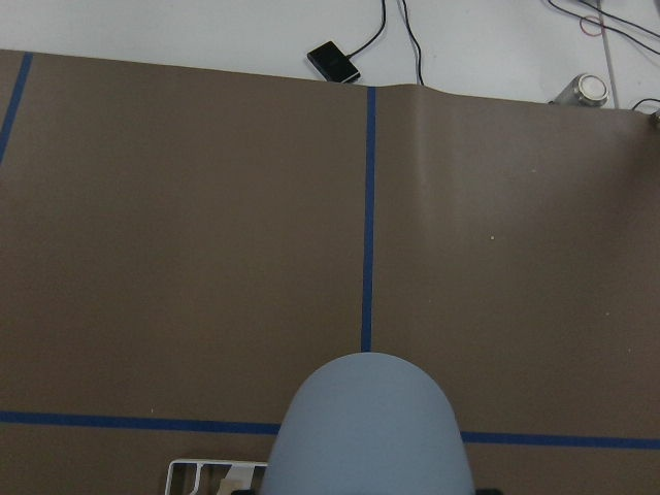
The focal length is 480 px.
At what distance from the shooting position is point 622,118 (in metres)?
0.552

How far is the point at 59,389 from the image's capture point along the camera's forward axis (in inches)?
17.59

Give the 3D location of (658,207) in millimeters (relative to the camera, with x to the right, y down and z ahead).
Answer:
(365, -46, 529)

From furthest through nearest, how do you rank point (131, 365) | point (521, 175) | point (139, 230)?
point (521, 175) > point (139, 230) > point (131, 365)

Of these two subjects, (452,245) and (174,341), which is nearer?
(174,341)

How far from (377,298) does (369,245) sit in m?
0.055

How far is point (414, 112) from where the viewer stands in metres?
0.535

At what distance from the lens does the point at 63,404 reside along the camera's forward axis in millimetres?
444

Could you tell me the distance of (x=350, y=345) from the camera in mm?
473

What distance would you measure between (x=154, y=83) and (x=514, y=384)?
0.493 meters

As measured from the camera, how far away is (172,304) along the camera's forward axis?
471 millimetres

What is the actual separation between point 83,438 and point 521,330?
434mm

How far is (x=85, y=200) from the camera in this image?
0.490m

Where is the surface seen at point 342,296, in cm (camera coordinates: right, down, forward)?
(1.3, 4.7, 48.4)

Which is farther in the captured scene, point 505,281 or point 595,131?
point 595,131

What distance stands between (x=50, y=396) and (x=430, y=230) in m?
0.404

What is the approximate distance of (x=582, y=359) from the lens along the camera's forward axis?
1.591 ft

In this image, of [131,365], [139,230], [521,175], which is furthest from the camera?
[521,175]

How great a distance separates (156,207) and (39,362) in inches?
7.19

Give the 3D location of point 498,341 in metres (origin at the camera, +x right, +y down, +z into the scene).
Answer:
(0.170, 0.093, 0.484)

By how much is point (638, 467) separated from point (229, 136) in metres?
0.532

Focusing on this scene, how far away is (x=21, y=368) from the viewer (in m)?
0.449

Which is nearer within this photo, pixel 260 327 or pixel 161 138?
pixel 260 327
